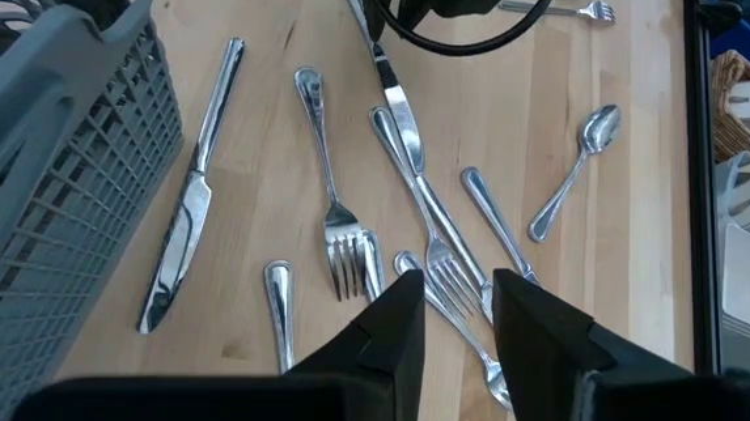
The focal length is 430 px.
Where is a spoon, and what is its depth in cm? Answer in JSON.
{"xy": [600, 127], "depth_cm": 44.8}
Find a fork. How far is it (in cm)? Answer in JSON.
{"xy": [344, 232], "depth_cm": 31.4}
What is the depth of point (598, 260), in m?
0.437
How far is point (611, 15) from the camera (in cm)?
50.7
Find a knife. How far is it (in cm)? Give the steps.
Pixel: (196, 195)
Opposite edges: (152, 329), (244, 47)
Size in the image = √((244 - 152)² + (329 - 47)²) = 297 px
Real size ≈ 21.5 cm
Depth = focal length × real size / size in the image = 430 × 21.5 / 297 = 31.1 cm
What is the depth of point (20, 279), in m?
0.158
